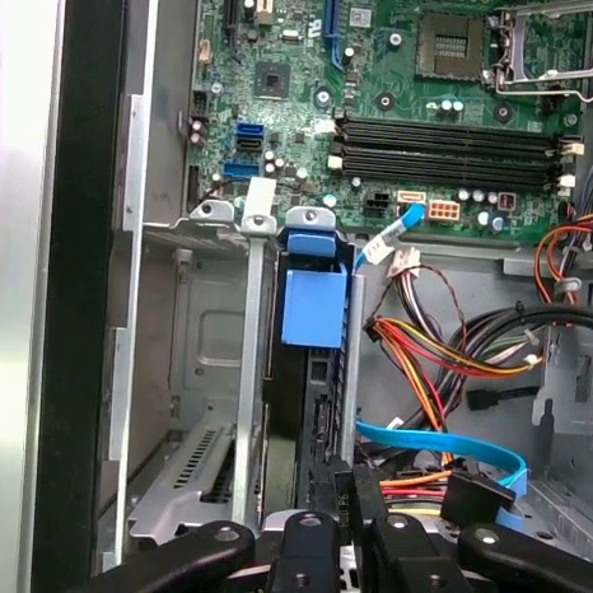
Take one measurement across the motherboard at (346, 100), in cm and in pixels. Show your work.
Physical span ≈ 24.1 cm
Endpoints: (192, 93), (579, 113)
Span in pixels = √((579 - 192)² + (113 - 93)²) = 388 px
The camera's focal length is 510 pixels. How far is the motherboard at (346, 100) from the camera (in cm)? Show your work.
Distance = focal length × physical span / span in pixels = 510 × 24.1 / 388 = 31.7 cm
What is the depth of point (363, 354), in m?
0.33
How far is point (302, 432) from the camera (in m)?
0.18
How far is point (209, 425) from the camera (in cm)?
31.8
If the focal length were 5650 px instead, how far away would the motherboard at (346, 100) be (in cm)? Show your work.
Distance = focal length × physical span / span in pixels = 5650 × 24.1 / 388 = 350.9 cm
